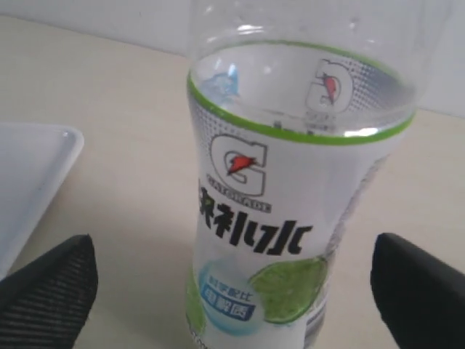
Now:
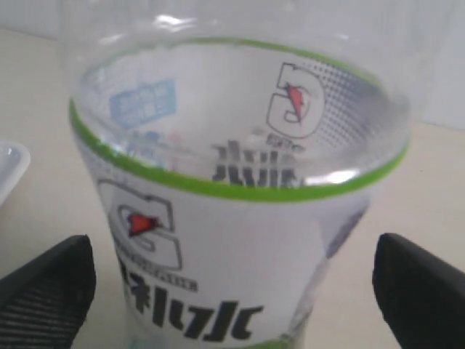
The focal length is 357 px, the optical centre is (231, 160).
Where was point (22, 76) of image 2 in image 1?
[64, 68]
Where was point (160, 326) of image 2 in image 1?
[236, 244]
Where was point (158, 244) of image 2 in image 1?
[250, 177]
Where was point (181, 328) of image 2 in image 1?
[252, 244]
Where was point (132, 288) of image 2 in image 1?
[216, 218]
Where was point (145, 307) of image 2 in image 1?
[226, 230]
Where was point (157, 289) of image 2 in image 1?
[240, 213]
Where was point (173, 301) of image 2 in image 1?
[250, 222]
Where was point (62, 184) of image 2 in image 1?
[112, 163]
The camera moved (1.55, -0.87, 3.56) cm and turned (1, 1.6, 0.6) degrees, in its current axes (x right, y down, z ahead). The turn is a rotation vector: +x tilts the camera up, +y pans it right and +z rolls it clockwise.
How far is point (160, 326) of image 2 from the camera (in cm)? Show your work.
In image 1: (236, 244)
Lens distortion: small
Without the rotation = (236, 244) rotated by (-1, -1.6, -0.6) degrees = (227, 251)
Parallax in y = 251 - 326 = -75 px
Pixels from centre = 251 - 160 = 91 px
Depth = (focal length × move down - pixels from centre × move ahead) / parallax = (357 × (-0.87) - 91 × 3.56) / (-75) = (-310.59 - 323.96) / (-75) = -634.55 / (-75) = 8.5 cm
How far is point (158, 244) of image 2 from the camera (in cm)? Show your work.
In image 1: (250, 177)
Lens distortion: small
Without the rotation = (250, 177) rotated by (-1, -1.6, -0.6) degrees = (240, 183)
Parallax in x = 240 - 158 = 82 px
Pixels from centre = 240 - 231 = 9 px
Depth = (focal length × move right - pixels from centre × move ahead) / parallax = (357 × 1.55 - 9 × 3.56) / 82 = (553.35 - 32.04) / 82 = 521.31 / 82 = 6.4 cm
